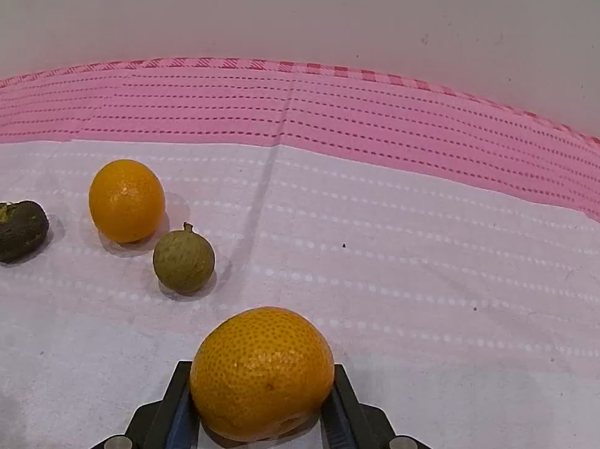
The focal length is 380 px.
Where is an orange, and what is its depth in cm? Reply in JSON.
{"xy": [263, 370], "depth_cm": 9.2}
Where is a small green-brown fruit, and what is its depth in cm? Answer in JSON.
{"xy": [181, 256], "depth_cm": 13.9}
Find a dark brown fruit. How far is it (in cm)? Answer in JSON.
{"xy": [17, 229], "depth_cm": 15.0}
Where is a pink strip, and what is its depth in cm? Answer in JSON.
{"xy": [358, 115], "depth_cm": 25.3}
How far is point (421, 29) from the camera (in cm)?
26.7
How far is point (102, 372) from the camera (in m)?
0.128
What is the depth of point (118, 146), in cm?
22.5
